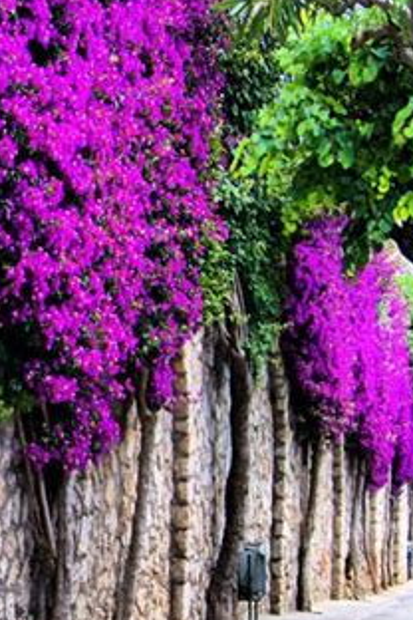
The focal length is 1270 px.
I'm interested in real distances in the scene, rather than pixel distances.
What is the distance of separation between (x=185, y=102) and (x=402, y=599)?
17.2 metres

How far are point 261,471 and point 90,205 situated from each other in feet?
27.9

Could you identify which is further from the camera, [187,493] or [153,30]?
[187,493]

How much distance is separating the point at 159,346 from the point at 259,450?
6.72 meters

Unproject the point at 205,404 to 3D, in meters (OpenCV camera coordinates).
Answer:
(-0.01, 0.93, 12.57)

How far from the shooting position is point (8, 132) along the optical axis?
6858mm

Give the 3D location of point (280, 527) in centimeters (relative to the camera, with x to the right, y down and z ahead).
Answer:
(98, 286, 1656)

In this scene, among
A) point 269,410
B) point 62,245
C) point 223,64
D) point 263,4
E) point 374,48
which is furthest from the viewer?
point 269,410

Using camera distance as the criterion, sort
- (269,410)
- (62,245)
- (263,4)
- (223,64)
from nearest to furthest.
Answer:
1. (263,4)
2. (62,245)
3. (223,64)
4. (269,410)

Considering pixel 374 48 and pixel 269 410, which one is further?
pixel 269 410

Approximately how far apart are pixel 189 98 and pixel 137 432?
2739mm

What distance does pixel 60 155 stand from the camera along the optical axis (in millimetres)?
7139

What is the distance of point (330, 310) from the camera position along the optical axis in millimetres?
15512

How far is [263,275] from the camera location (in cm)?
1298

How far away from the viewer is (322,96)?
906 cm

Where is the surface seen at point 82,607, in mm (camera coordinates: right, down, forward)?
(-897, 2133, 9008)

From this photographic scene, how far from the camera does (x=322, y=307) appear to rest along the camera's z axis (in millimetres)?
15346

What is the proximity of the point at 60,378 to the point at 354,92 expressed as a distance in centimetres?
322

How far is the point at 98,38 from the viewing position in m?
8.08

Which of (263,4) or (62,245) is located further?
(62,245)

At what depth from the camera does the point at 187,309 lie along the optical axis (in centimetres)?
905

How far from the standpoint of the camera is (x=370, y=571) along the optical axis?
2617 centimetres

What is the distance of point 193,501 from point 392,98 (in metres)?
4.52
